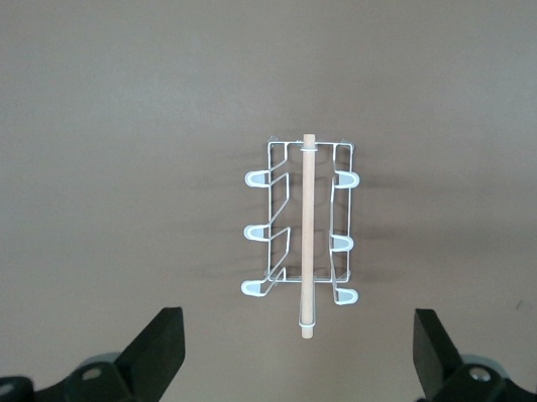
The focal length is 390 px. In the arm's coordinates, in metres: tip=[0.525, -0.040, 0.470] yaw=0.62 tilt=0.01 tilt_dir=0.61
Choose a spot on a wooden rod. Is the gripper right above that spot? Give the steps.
Wooden rod: pixel (307, 298)
Going straight down, the gripper lands at: (311, 215)
Offset right in the picture ≈ -0.007 m
Offset up in the picture ≈ -0.103 m
Picture right, in the arm's axes = (cos(yaw), sin(yaw)) = (cos(0.62), sin(0.62)) = (0.814, 0.581)
Picture up, in the arm's axes = (-sin(yaw), cos(yaw)) = (-0.581, 0.814)
Move = offset right * picture right + offset up * picture up = -0.007 * (0.814, 0.581) + (-0.103) * (-0.581, 0.814) = (0.054, -0.088) m
Goal = tip + move = (0.525, -0.040) + (0.054, -0.088) = (0.579, -0.128) m
Length of the move = sqrt(0.054^2 + (-0.088)^2) = 0.103 m
Lined up (within 0.02 m)? 0.103 >= 0.02, so no
